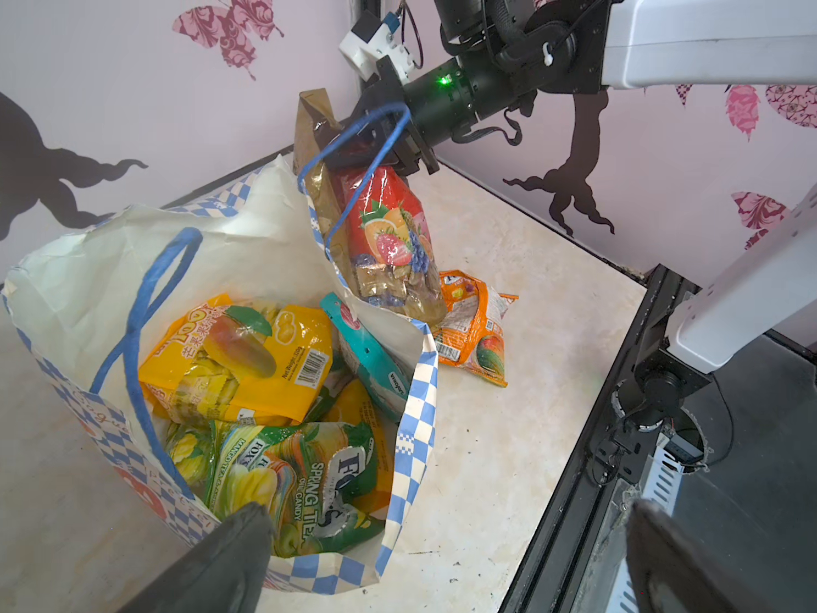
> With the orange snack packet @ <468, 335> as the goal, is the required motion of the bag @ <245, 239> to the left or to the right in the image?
Right
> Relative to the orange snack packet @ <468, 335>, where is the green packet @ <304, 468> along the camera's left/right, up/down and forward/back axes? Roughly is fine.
Left: 157mm, down: 105mm, back: 133mm
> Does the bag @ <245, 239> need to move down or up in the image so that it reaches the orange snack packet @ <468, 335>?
Down
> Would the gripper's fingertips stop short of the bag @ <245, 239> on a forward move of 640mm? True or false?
False
